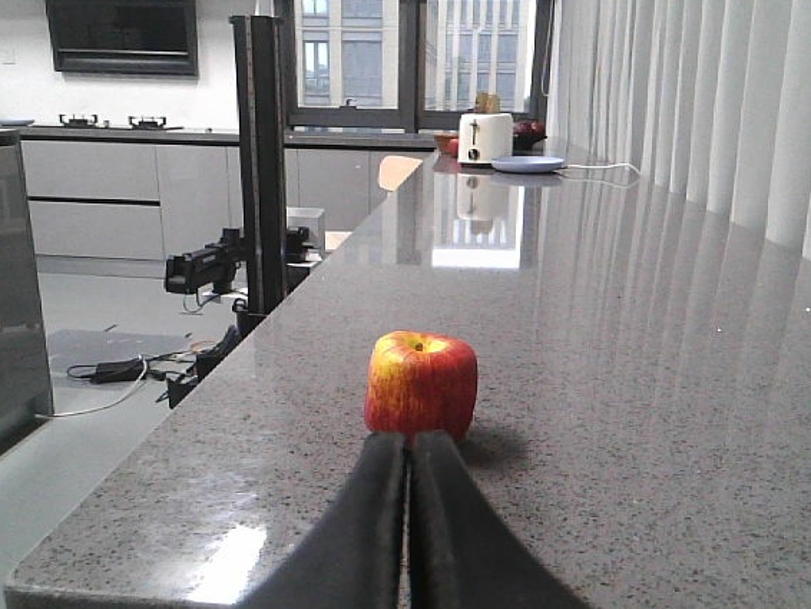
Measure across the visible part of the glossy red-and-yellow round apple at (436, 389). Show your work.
True size ≈ 6.3 cm
Endpoints: (366, 383), (476, 393)
Size in the image = sqrt((476 - 366)^2 + (393 - 383)^2) = 110 px
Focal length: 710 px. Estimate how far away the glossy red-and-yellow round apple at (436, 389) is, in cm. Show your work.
Distance = focal length * true size / size in the image = 710 * 6.3 / 110 = 40.7 cm
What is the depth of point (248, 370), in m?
0.547
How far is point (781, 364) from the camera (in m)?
0.577
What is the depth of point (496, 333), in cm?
64.4
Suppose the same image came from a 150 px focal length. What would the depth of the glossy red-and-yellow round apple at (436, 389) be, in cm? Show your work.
Distance = focal length * true size / size in the image = 150 * 6.3 / 110 = 8.6 cm
